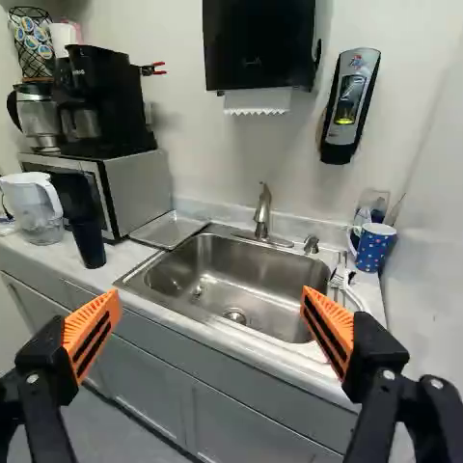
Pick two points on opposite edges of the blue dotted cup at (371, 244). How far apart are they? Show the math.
Real size ≈ 15.3 cm
Opposite edges: (371, 223), (371, 272)
Size in pixels = 272 − 223 = 49 px
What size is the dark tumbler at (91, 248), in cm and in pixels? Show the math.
Real size ≈ 16.7 cm
Opposite edges: (83, 219), (97, 268)
Size in pixels = √((97 − 83)² + (268 − 219)²) = 51 px
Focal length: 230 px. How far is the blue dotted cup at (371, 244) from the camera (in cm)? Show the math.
Depth = focal length × real size / size in pixels = 230 × 15.3 / 49 = 71.8 cm
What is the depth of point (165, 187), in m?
1.08
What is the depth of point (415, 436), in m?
0.10
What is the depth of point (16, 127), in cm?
98.9
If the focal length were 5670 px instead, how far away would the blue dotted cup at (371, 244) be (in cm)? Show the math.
Depth = focal length × real size / size in pixels = 5670 × 15.3 / 49 = 1770.4 cm
